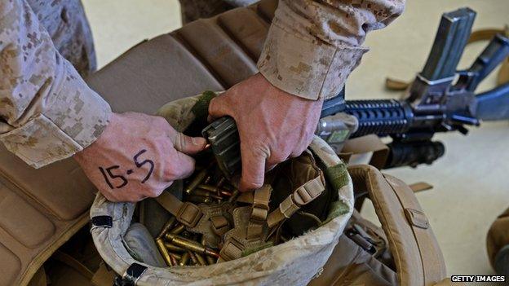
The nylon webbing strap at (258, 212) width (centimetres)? 2.5 centimetres
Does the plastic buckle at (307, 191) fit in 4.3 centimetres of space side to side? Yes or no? Yes
